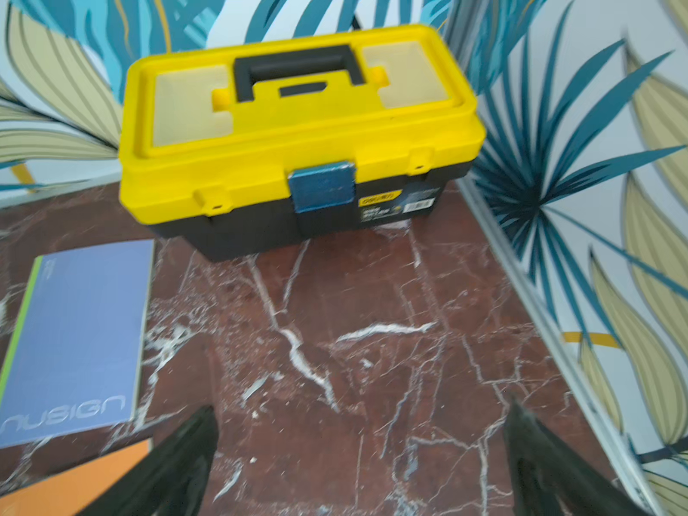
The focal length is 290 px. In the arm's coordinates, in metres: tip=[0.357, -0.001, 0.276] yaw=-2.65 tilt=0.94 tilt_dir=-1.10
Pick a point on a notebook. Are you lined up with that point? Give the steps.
Notebook: pixel (69, 377)
Spot straight below the gripper: (353, 417)
Error right in the image: about -0.330 m
Error up in the image: about 0.037 m
Image right, in the arm's axes = (cos(yaw), sin(yaw)) = (cos(-2.65), sin(-2.65)) = (-0.882, -0.472)
Image up, in the arm's axes = (-sin(yaw), cos(yaw)) = (0.472, -0.882)
Move = error right * image right + error up * image up = -0.330 * (-0.882, -0.472) + 0.037 * (0.472, -0.882) = (0.309, 0.123) m
Goal = tip + move = (0.357, -0.001) + (0.309, 0.123) = (0.666, 0.122) m
Length of the move = sqrt(0.309^2 + 0.123^2) = 0.333 m
Lined up (within 0.02 m)? 0.333 >= 0.02, so no
